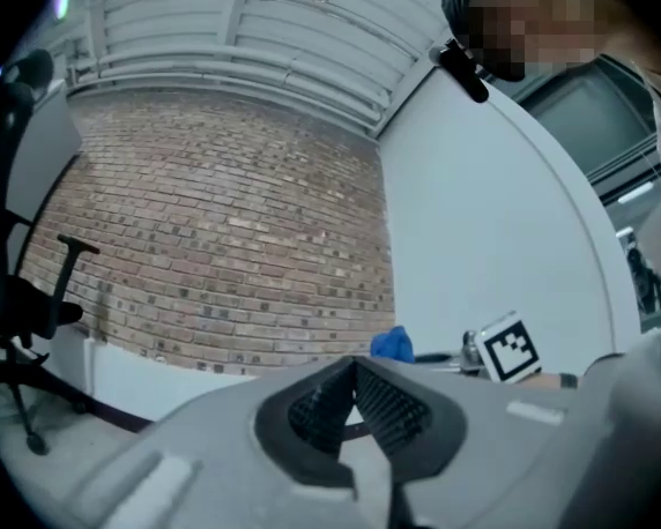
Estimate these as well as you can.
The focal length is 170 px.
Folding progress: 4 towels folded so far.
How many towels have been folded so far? 4 towels
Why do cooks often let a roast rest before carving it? Resting helps the meat hold on to its juices when it is cut.
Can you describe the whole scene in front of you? You are looking across a grey surface in an indoor room with a brick wall, a white panel and a white ceiling with pipes. A black office chair stands on the left, and a person is partly in view at the upper right with their face blurred out. Your dark gripper fingers are at the bottom, with a small blue object and a black-and-white square marker beyond them.
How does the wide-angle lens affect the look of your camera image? The view is strongly curved, with straight edges bending and the corners going dark.
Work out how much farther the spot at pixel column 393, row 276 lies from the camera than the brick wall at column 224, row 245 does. ~0.346 m
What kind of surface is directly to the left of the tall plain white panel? A brick wall is directly to the left of the white panel.
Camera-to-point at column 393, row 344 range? ~0.219 m
